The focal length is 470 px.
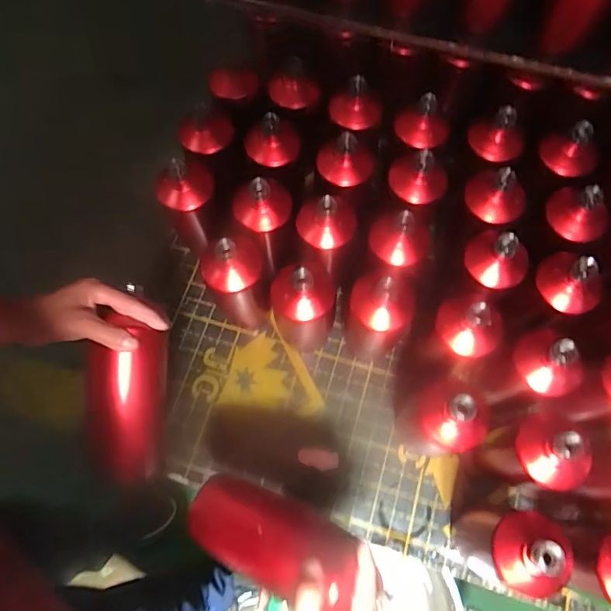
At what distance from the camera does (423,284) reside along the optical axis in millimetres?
768

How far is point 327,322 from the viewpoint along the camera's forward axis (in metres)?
0.721

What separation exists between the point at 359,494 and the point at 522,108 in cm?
60.7

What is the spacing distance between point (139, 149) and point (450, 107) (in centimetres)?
134.7

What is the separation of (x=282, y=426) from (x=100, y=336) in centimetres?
31.5

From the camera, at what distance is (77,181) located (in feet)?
5.491

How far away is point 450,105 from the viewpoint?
2.438ft

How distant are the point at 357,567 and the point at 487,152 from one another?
0.539m

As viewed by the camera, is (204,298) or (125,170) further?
(125,170)

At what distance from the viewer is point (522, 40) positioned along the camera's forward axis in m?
0.637

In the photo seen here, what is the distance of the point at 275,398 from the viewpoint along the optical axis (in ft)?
2.303

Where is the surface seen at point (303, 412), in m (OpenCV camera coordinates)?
(-0.003, 0.158, 0.693)

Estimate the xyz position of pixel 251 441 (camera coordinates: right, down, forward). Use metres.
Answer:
(-0.078, 0.197, 0.681)

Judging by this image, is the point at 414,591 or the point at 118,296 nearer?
the point at 118,296

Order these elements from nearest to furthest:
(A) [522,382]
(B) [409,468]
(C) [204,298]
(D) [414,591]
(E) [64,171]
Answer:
(A) [522,382], (B) [409,468], (C) [204,298], (D) [414,591], (E) [64,171]

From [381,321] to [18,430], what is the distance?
3.611 ft

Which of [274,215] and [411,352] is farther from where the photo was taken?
[411,352]

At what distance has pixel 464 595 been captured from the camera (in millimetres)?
1089

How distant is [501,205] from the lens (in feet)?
1.995

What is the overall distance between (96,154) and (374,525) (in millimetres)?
1654

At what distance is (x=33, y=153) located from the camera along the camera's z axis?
1.765 m

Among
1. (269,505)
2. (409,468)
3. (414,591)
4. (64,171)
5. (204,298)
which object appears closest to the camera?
(269,505)

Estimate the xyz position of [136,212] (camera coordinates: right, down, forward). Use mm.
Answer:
(-611, -337, 1695)
